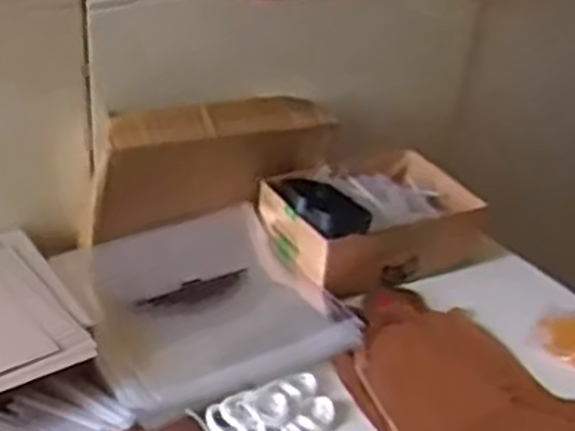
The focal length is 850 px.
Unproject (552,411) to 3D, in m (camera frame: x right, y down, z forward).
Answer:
(0.214, 0.161, 0.724)

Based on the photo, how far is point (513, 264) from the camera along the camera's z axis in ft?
2.886

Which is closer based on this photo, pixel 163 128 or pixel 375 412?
pixel 375 412

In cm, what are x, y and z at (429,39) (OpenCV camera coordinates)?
(16.2, -20.5, 105.0)

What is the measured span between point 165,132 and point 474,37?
16.29 inches

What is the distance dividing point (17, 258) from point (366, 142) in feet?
2.023

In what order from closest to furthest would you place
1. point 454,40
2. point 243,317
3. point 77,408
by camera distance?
point 77,408 < point 243,317 < point 454,40

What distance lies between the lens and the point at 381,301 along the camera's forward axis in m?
0.803

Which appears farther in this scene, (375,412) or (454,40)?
(454,40)

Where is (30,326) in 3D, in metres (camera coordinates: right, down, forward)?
(-0.203, 0.088, 0.649)

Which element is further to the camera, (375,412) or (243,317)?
(243,317)

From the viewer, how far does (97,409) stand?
64.3cm

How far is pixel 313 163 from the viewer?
0.850 m

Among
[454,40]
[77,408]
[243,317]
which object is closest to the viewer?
[77,408]

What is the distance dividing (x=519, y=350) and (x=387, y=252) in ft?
0.467

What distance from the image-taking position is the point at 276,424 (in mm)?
654

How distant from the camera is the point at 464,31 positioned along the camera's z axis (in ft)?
3.301

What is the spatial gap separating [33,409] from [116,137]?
25.0 cm

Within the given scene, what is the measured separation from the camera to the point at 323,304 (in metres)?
0.801

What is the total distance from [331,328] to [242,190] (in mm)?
178

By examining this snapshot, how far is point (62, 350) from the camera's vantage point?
0.640 metres

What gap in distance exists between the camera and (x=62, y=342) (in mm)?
645

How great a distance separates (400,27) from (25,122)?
457 mm
